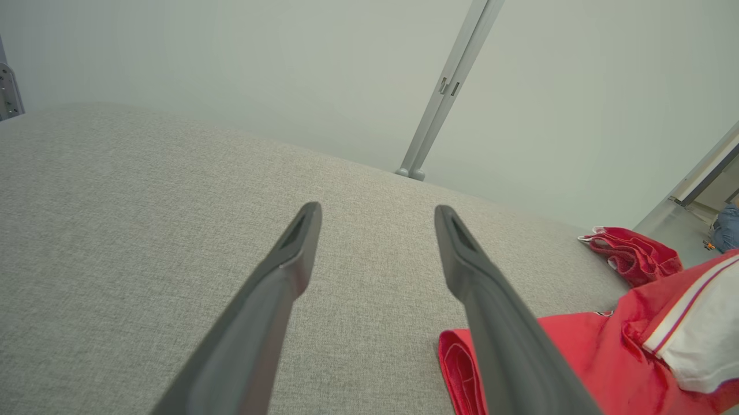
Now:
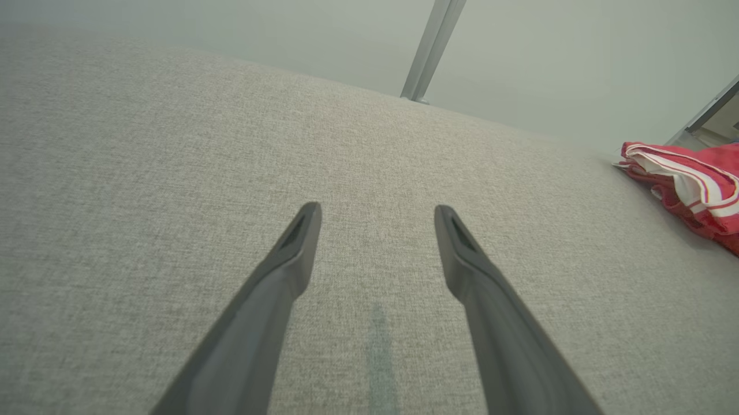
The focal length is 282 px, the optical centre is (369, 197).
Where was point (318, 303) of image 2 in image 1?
[328, 321]
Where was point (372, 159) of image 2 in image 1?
[371, 225]
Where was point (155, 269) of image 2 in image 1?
[228, 290]
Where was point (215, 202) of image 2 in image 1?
[264, 250]
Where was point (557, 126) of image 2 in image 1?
[540, 199]
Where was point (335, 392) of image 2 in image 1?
[335, 377]
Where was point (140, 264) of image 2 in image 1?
[219, 286]
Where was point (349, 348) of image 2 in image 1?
[345, 351]
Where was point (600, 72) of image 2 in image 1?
[574, 156]
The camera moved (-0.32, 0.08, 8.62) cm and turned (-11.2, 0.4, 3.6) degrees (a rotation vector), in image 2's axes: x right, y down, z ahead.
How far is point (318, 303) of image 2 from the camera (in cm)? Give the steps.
Same point in image 1: (328, 321)
Lens distortion: small
With the camera's turn undone = (328, 321) rotated by (11.2, -0.4, -3.6) degrees = (334, 262)
Disparity in y = 262 - 303 = -41 px
Pixels from centre = 262 - 197 = 65 px
Depth = (focal length * move down - pixels from centre * move ahead) / disparity = (282 * 0.08 - 65 * 8.62) / (-41) = (22.56 - 560.3) / (-41) = -537.74 / (-41) = 13.1 cm
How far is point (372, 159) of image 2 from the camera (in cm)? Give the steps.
Same point in image 1: (371, 225)
Lens distortion: small
With the camera's turn undone = (371, 225) rotated by (11.2, -0.4, -3.6) degrees = (369, 170)
Disparity in y = 170 - 159 = 11 px
Pixels from centre = 170 - 197 = -27 px
Depth = (focal length * move down - pixels from centre * move ahead) / disparity = (282 * 0.08 - (-27) * 8.62) / 11 = (22.56 - (-232.74)) / 11 = 255.3 / 11 = 23.2 cm
